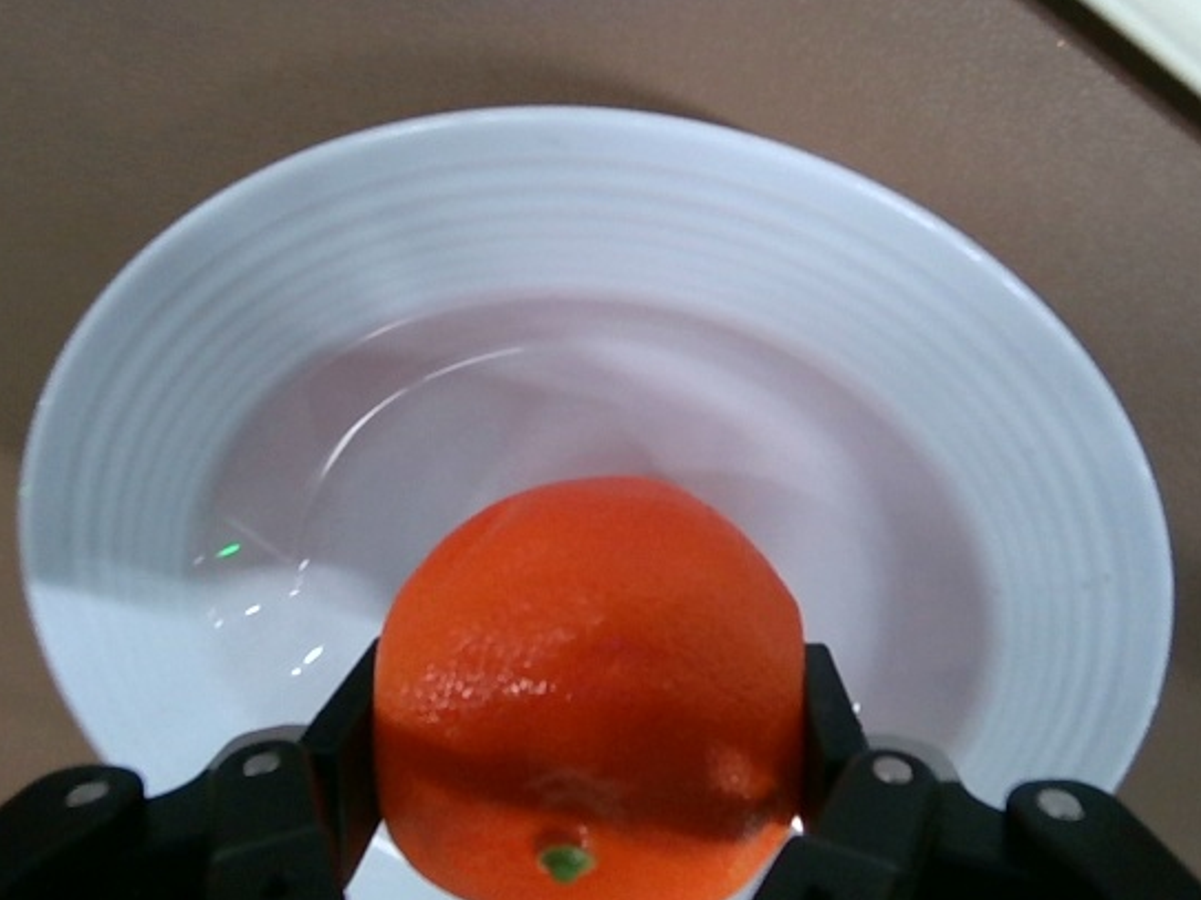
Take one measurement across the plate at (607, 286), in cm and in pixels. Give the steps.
True span ~ 19.6 cm
Edges: (28, 445), (1147, 460)
Span in pixels = sqrt((1147 - 28)**2 + (460 - 445)**2) = 1119 px
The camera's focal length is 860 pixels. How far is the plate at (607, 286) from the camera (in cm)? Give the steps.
Distance = focal length * true span / span in pixels = 860 * 19.6 / 1119 = 15.1 cm
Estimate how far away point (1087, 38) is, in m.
0.140
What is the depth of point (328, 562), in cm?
18.4
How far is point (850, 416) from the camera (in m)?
0.161
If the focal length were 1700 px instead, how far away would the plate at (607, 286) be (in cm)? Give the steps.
Distance = focal length * true span / span in pixels = 1700 * 19.6 / 1119 = 29.8 cm
